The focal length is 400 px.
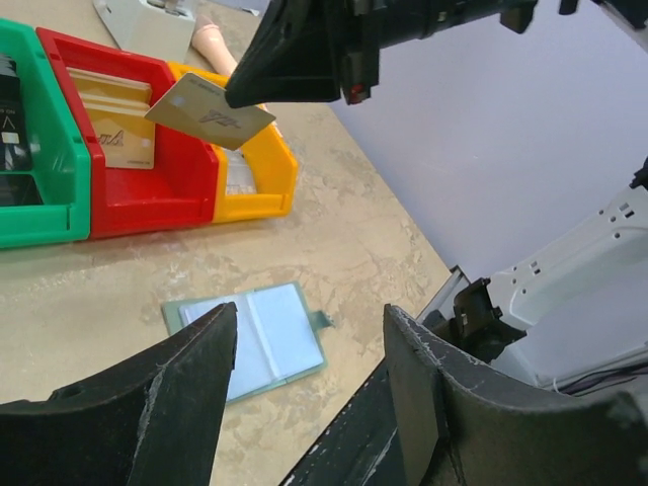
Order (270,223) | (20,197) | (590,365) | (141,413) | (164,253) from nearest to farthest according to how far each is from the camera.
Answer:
(141,413), (20,197), (164,253), (270,223), (590,365)

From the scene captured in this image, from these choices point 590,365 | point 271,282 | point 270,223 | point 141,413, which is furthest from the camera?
point 590,365

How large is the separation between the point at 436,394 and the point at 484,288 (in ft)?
1.530

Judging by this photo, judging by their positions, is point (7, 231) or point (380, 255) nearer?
point (7, 231)

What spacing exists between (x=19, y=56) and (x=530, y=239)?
0.778 meters

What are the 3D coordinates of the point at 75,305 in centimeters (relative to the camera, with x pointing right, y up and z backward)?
(-20.3, -4.7, -31.0)

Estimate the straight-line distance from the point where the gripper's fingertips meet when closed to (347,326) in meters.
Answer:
0.374

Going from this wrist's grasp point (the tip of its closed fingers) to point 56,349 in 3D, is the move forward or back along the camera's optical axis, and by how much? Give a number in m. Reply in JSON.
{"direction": "forward", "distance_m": 0.137}

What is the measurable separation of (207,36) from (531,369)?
84.6 cm

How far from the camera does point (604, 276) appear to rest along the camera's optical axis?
0.414 meters

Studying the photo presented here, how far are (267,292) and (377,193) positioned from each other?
419 mm

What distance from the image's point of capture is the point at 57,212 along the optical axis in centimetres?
29.4

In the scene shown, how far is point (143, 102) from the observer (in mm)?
423

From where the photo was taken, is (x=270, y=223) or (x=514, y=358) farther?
(x=514, y=358)

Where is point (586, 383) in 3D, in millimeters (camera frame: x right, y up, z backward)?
(482, -257, -733)

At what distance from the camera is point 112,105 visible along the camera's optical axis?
1.277ft

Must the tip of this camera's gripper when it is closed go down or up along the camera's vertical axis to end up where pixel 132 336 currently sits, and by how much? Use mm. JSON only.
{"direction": "down", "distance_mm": 51}

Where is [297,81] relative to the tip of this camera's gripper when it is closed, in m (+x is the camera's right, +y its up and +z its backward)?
(-0.014, 0.136, -0.117)

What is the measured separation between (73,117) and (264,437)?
314 mm

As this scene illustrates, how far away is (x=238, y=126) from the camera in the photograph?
0.312 metres

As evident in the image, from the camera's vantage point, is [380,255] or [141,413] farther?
[380,255]

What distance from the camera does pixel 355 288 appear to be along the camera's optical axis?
57.1 cm

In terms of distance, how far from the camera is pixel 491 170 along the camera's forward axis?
2.441 feet

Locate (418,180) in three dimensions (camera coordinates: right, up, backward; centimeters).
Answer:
(18.3, 13.6, -81.9)

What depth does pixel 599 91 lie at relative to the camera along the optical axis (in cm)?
62.5

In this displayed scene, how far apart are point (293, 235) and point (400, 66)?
0.458m

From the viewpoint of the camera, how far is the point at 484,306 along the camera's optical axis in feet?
1.632
